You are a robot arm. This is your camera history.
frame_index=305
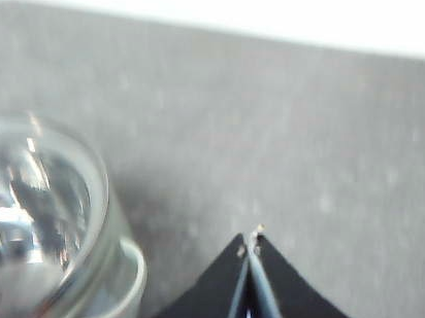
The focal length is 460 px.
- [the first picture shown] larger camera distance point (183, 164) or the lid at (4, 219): Point (183, 164)
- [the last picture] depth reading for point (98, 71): 74.1 centimetres
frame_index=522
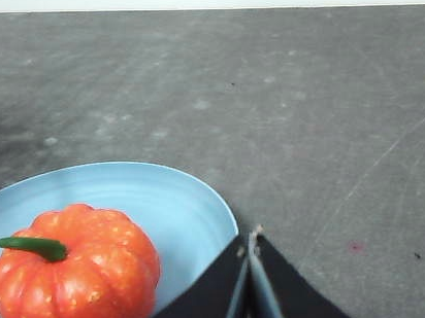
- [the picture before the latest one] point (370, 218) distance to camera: 47.3 centimetres
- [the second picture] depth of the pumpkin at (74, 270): 21.8 centimetres
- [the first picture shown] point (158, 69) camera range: 73.0 centimetres
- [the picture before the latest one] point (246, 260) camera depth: 11.0 centimetres
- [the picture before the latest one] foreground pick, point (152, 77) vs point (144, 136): Point (144, 136)
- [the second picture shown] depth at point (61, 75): 57.6 centimetres
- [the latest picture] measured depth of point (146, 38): 66.4 centimetres
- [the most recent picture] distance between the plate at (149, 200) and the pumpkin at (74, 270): 12.3 centimetres
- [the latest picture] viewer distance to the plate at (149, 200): 33.7 centimetres
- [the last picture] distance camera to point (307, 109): 44.0 centimetres
